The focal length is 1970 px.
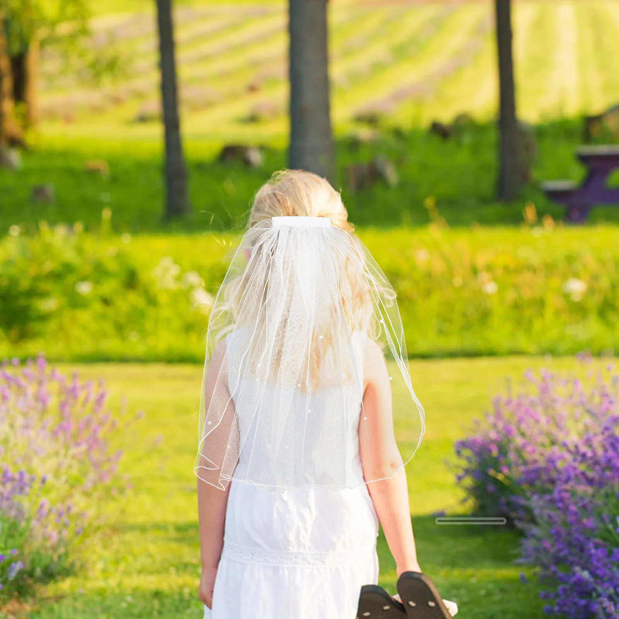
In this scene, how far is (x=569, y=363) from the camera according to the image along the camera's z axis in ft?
57.5

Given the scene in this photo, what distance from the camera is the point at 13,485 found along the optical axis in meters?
8.34

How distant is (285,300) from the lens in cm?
556

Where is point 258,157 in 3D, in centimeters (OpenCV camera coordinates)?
(-108, -322, 4178)

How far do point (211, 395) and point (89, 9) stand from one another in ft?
87.4

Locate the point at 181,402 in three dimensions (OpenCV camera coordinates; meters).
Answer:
(-1.04, 0.76, 16.08)

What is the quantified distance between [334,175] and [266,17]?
59.1 meters

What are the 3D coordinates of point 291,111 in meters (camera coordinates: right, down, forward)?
(-0.18, -1.98, 19.75)

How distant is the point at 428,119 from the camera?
55.7 meters

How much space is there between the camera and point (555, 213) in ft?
101

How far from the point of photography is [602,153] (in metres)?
26.6

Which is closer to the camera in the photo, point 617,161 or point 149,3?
point 617,161

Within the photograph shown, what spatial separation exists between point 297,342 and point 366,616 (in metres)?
0.82

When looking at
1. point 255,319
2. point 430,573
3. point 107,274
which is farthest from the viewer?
point 107,274

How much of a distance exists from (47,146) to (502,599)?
1571 inches

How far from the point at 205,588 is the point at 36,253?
1441 cm

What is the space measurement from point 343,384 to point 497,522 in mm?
5089

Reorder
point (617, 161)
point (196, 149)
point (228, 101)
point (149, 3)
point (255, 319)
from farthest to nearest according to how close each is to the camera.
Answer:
point (149, 3), point (228, 101), point (196, 149), point (617, 161), point (255, 319)

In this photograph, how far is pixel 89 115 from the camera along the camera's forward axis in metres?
59.7

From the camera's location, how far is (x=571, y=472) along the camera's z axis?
7.74 metres

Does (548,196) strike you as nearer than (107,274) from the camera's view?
No

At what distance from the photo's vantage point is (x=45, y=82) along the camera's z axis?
2598 inches

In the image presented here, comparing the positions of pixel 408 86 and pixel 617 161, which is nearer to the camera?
pixel 617 161
